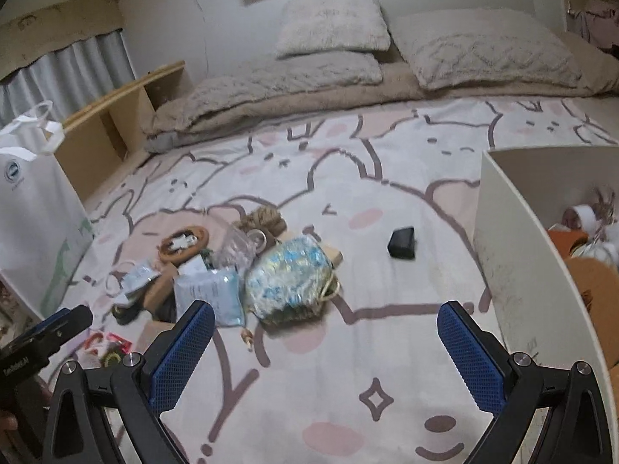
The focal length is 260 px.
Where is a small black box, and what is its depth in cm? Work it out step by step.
Pixel: (402, 243)
Edge pixels: (401, 227), (401, 260)
Apparent span = 260 − 227 = 33 px
Physical span ≈ 3.5 cm
Depth = focal length × physical span / apparent span = 260 × 3.5 / 33 = 27.6 cm
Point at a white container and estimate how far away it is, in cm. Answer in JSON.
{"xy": [522, 258], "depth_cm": 14.7}
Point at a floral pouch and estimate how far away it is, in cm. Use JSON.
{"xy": [289, 278], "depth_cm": 26.8}
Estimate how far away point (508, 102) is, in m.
0.502
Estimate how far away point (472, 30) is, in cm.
57.0
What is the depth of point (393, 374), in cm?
18.6
